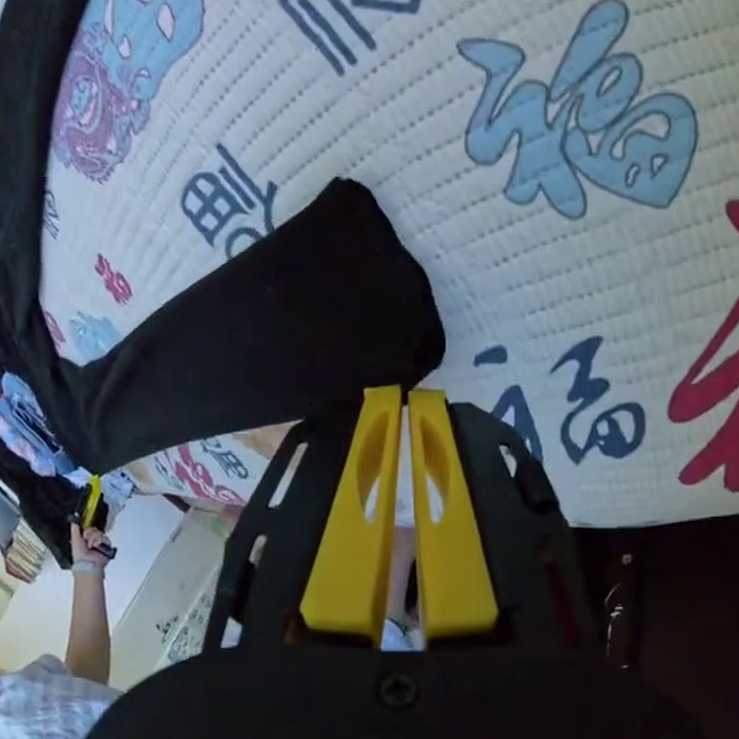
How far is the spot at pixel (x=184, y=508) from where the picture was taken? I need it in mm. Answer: Roughly 3034 millimetres from the viewpoint.
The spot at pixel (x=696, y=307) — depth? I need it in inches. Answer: It's about 4.7 inches away.
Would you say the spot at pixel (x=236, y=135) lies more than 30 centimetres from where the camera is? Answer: No
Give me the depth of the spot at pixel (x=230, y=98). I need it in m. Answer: Approximately 0.142 metres.
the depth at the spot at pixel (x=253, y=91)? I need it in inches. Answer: The camera is 5.4 inches from the spot at pixel (x=253, y=91).
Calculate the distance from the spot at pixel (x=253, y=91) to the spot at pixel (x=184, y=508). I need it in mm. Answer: It comes to 3583 millimetres.
